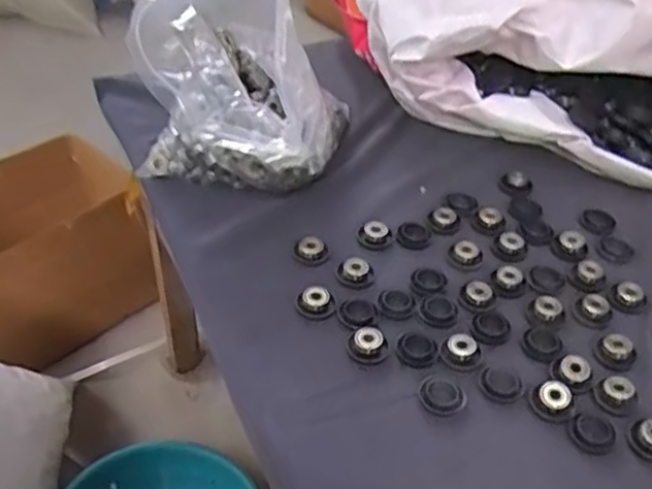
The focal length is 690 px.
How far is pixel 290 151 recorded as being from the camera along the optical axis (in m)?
0.611

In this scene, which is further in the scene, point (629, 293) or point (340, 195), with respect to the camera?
point (340, 195)

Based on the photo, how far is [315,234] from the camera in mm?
633

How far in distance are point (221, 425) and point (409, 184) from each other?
535 millimetres

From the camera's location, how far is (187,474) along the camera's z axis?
35.83 inches

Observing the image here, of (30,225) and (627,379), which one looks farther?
(30,225)

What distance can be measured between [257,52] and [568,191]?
1.153ft

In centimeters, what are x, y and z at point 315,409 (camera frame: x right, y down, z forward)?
(-0.8, 12.0, 49.8)

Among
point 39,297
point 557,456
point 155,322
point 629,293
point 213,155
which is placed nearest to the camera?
point 557,456

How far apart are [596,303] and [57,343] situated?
2.733 feet

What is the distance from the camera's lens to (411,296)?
58.0 cm

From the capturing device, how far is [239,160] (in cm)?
65.9

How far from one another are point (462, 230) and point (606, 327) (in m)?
0.156

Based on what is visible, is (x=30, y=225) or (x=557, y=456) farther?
(x=30, y=225)

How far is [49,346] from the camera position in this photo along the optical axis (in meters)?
1.081

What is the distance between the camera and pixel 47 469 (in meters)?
0.806

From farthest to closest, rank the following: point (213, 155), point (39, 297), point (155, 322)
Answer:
1. point (155, 322)
2. point (39, 297)
3. point (213, 155)

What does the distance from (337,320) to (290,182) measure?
0.495 feet

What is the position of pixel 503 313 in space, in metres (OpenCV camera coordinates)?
(0.148, 0.057, 0.574)

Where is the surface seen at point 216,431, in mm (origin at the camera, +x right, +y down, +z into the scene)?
(-168, 285, 1041)

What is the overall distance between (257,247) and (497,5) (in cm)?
34.0

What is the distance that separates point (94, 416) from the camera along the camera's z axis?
3.398 ft

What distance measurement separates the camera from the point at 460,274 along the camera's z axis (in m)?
0.608
